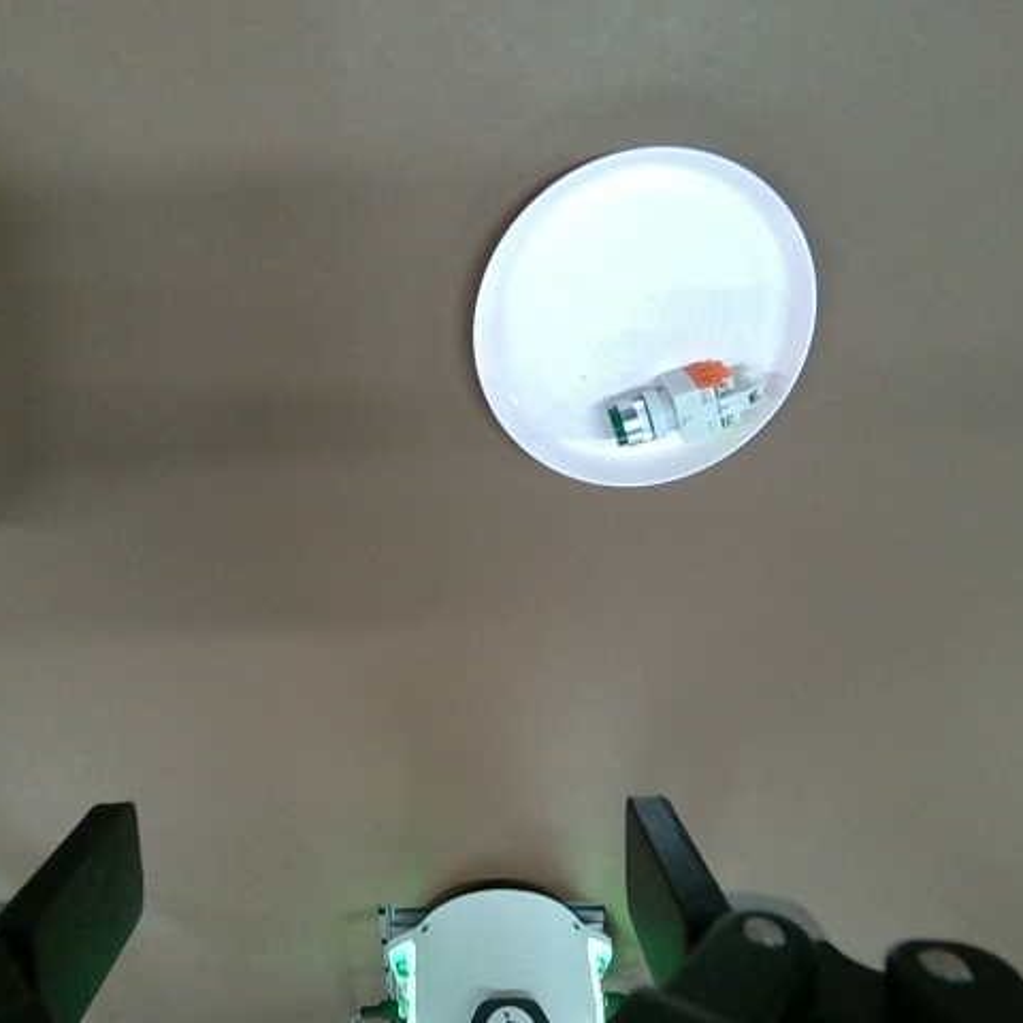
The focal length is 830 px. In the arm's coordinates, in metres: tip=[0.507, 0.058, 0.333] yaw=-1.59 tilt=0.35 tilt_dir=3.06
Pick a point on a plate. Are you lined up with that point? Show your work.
Plate: at (657, 261)
Going straight down, the gripper lands at: (424, 350)
Gap right in the image ≈ 0.126 m
Gap up in the image ≈ 0.049 m
Image right, in the arm's axes = (cos(yaw), sin(yaw)) = (cos(-1.59), sin(-1.59)) = (-0.019, -1.000)
Image up, in the arm's axes = (-sin(yaw), cos(yaw)) = (1.000, -0.019)
Move = gap right × image right + gap up × image up = 0.126 × (-0.019, -1.000) + 0.049 × (1.000, -0.019) = (0.047, -0.127) m
Target = tip + move = (0.507, 0.058) + (0.047, -0.127) = (0.554, -0.069) m
Distance to move = √(0.047² + (-0.127)²) = 0.135 m
Lined up (within 0.02 m)? 0.135 ≥ 0.02, so no
